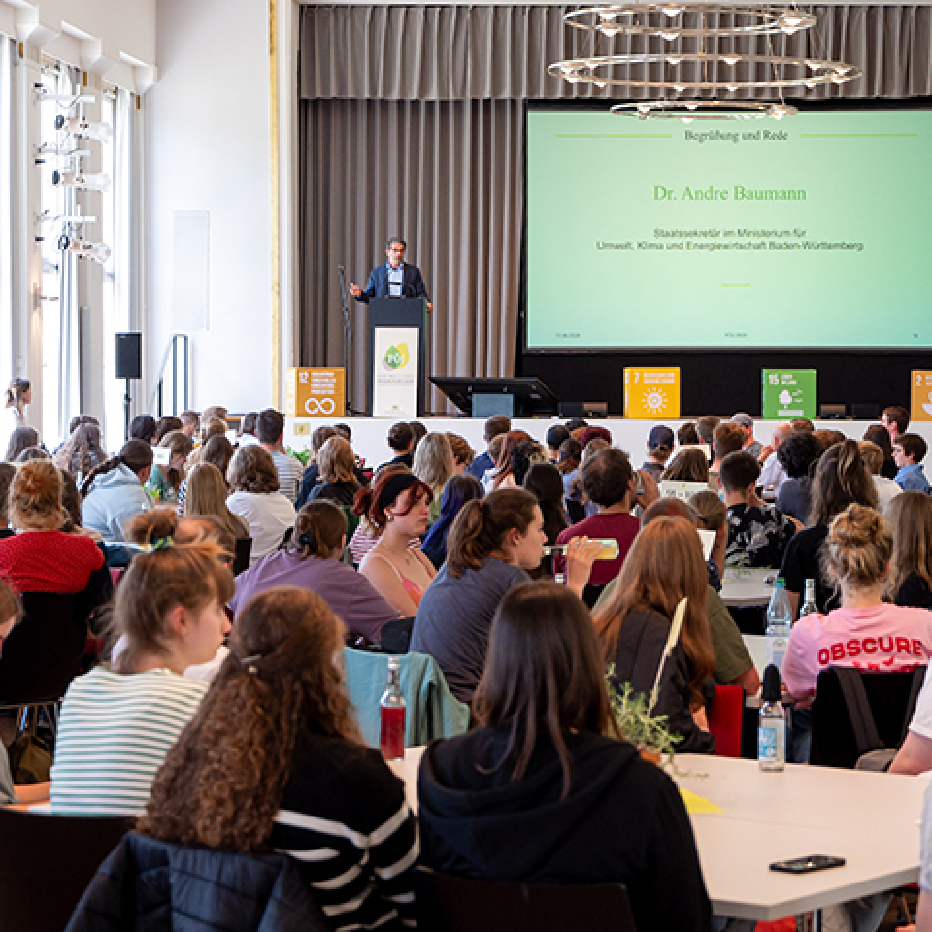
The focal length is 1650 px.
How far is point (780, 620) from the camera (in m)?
4.973
